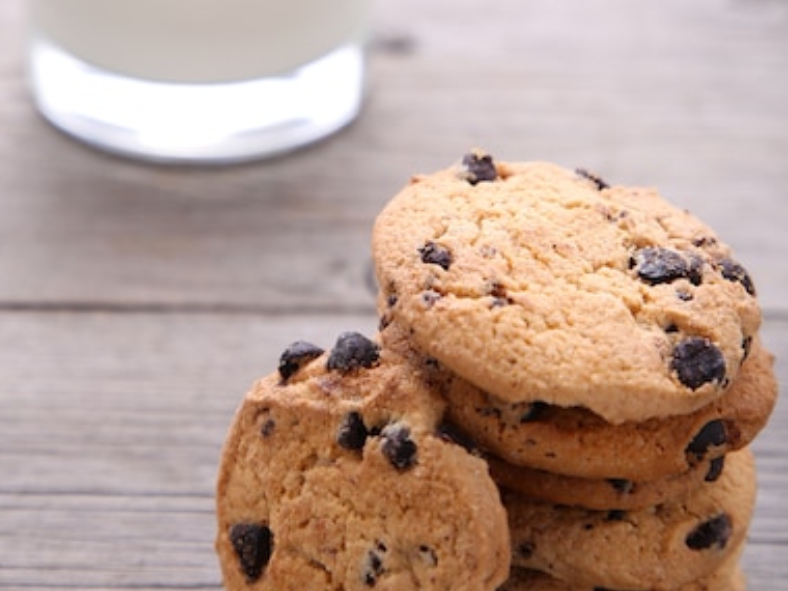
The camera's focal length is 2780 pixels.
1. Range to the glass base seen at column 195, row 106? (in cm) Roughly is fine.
Depth: 53 cm.
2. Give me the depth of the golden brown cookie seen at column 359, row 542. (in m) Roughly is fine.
Its depth is about 0.41 m.
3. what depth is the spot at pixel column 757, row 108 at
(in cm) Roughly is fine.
Roughly 56 cm from the viewpoint.
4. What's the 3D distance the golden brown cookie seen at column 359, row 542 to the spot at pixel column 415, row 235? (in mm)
Around 49 mm, point to point.
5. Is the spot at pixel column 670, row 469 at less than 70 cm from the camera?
Yes.
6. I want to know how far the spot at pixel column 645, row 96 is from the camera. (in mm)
I'd estimate 564 mm.
